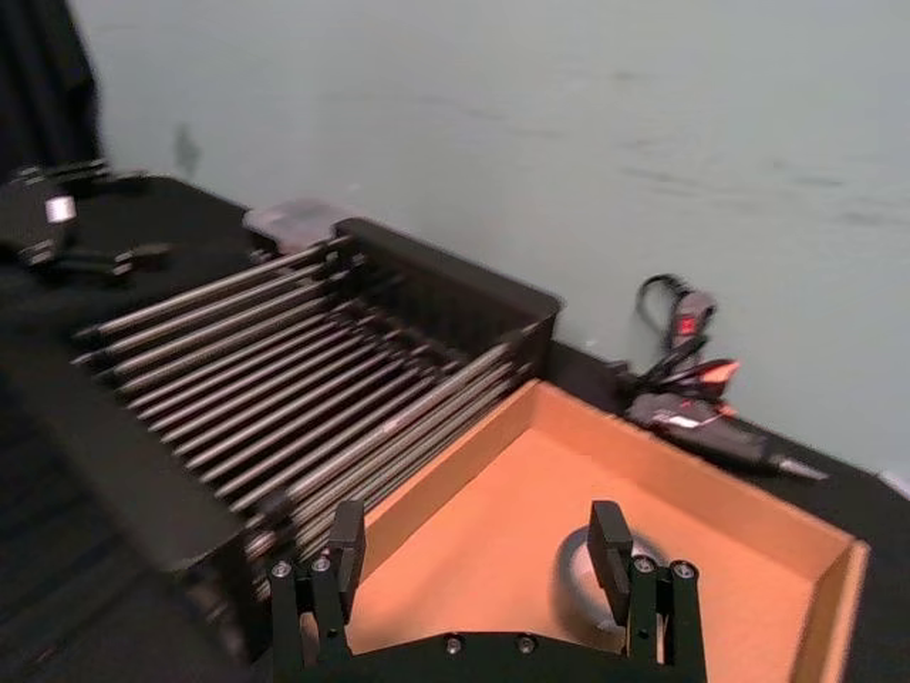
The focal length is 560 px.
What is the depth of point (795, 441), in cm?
40.1
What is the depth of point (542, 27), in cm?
39.4
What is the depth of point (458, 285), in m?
0.401
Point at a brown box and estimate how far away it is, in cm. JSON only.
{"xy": [462, 544], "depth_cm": 31.5}
